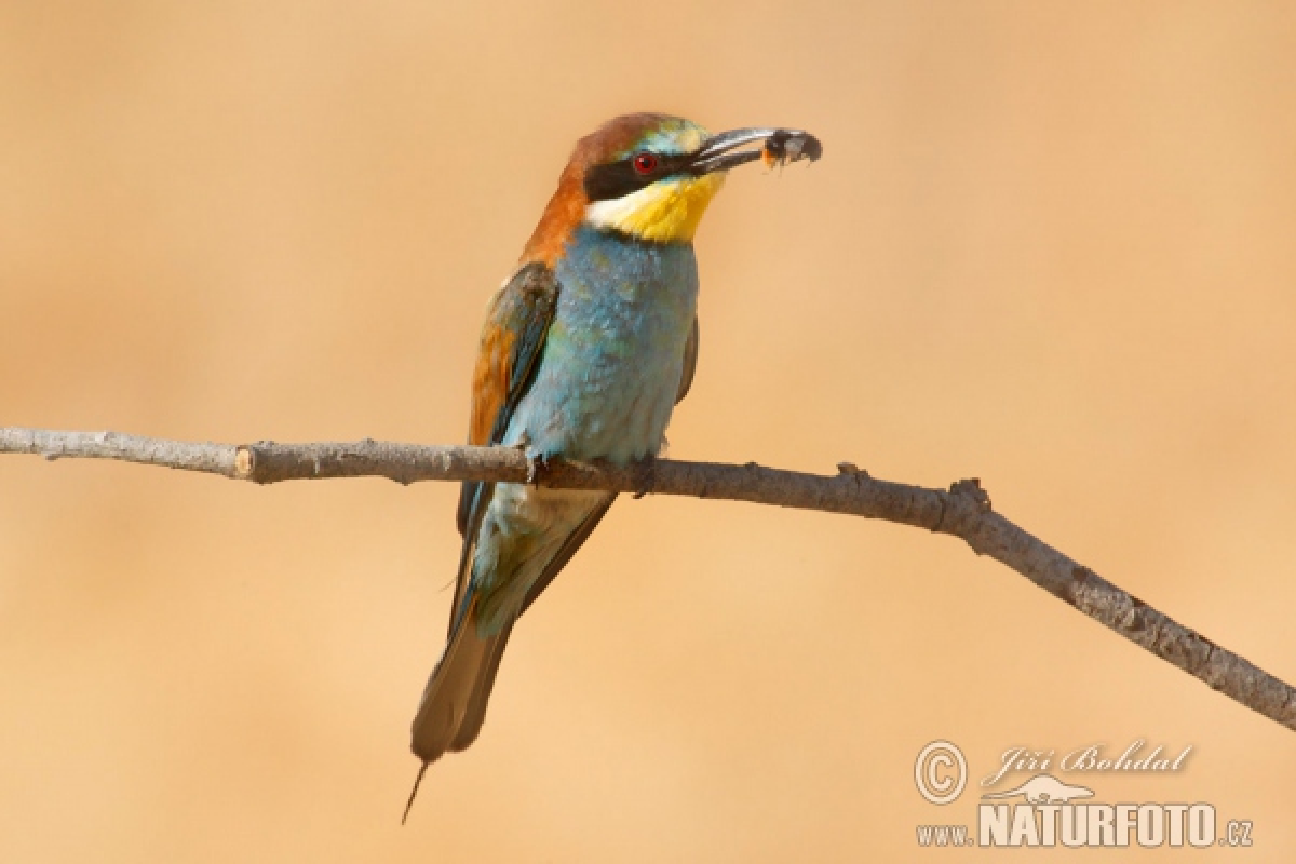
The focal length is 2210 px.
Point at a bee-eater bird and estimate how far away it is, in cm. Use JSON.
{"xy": [575, 374], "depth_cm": 68.9}
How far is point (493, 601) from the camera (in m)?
0.742
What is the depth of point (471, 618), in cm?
73.9
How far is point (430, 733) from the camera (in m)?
0.734
